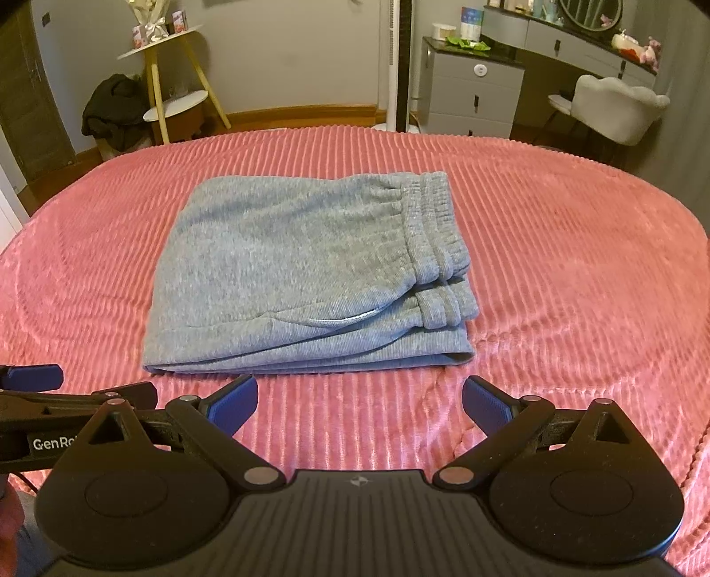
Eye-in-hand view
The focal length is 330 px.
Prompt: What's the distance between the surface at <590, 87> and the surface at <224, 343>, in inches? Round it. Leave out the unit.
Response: 59

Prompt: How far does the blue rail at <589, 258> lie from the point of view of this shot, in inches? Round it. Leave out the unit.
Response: blue rail not visible

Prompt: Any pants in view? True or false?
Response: true

